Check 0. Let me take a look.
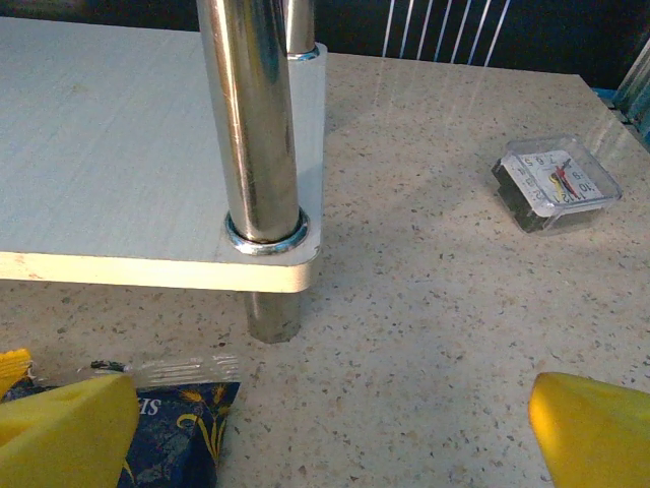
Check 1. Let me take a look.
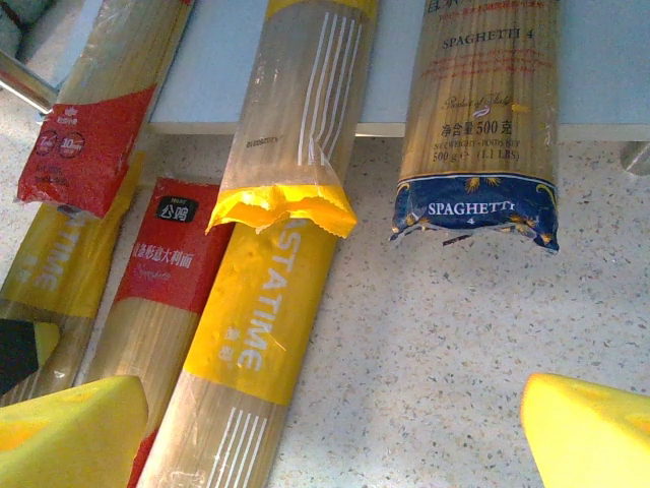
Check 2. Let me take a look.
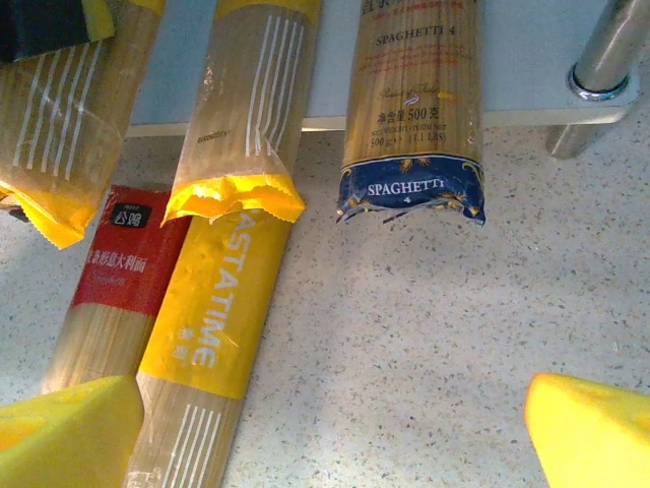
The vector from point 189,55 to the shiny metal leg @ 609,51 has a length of twenty-eight centimetres.
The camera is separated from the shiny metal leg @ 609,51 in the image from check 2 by twenty centimetres.
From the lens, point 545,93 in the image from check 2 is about twenty-three centimetres away.
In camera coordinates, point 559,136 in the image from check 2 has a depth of twenty-six centimetres.
